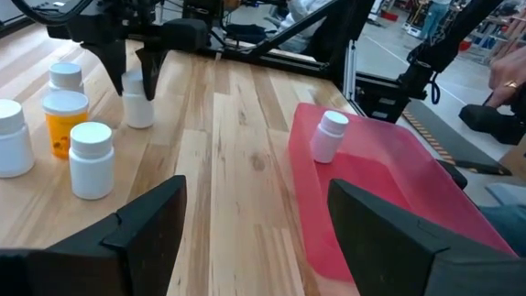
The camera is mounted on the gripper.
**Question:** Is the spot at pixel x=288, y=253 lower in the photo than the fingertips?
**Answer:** Yep.

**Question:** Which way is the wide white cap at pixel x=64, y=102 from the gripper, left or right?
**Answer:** Horizontally, the wide white cap at pixel x=64, y=102 is offset from the gripper to the left.

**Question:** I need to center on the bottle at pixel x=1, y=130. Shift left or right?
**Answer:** To line up with the bottle at pixel x=1, y=130, the gripper must shift left.

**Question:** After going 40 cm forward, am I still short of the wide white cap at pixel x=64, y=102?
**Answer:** Nope.

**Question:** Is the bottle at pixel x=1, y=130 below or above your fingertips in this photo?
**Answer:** The bottle at pixel x=1, y=130 appears above the fingertips in the photo.

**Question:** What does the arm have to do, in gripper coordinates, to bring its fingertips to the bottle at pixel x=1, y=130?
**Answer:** Measured from the fingertips in the end effector's frame, the bottle at pixel x=1, y=130 lies 22.5 cm left, 2.7 cm down and 16.0 cm forward.

